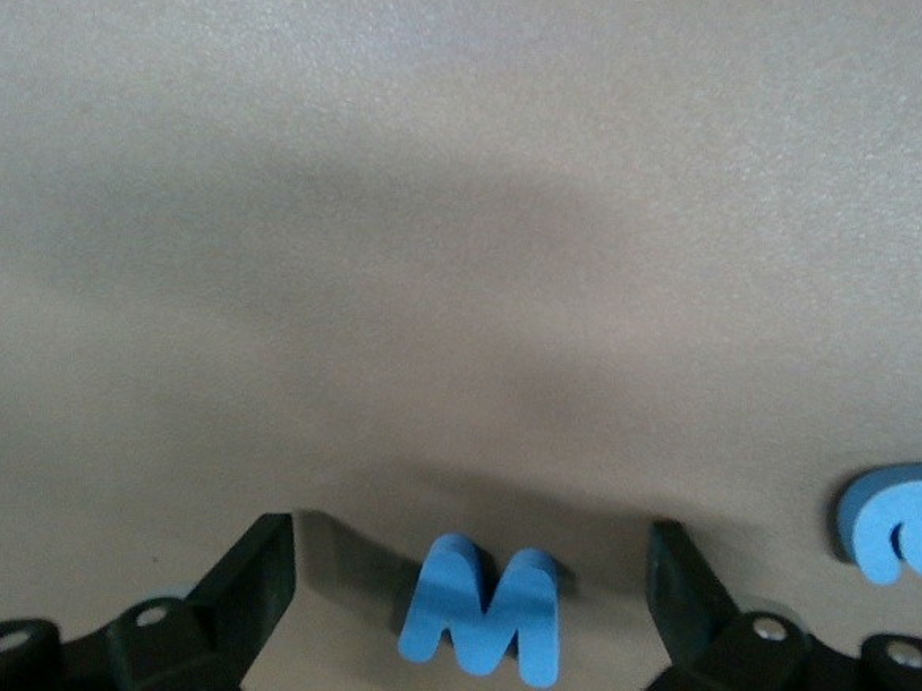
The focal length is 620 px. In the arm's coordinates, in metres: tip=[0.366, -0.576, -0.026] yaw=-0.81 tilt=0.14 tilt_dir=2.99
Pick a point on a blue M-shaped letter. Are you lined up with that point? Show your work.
Blue M-shaped letter: pixel (448, 603)
Going straight down, the gripper lands at: (472, 549)
Offset right in the image ≈ -0.001 m
Offset up in the image ≈ 0.000 m
Image right, in the arm's axes = (cos(yaw), sin(yaw)) = (cos(-0.81), sin(-0.81)) = (0.689, -0.724)
Image up, in the arm's axes = (-sin(yaw), cos(yaw)) = (0.724, 0.689)
Move = offset right · image right + offset up · image up = -0.001 · (0.689, -0.724) + 0.000 · (0.724, 0.689) = (-0.001, 0.001) m
Goal = tip + move = (0.366, -0.576) + (-0.001, 0.001) = (0.365, -0.575) m
Distance to move = √((-0.001)² + 0.001²) = 0.001 m
Lined up (within 0.02 m)? 0.001 < 0.02, so yes
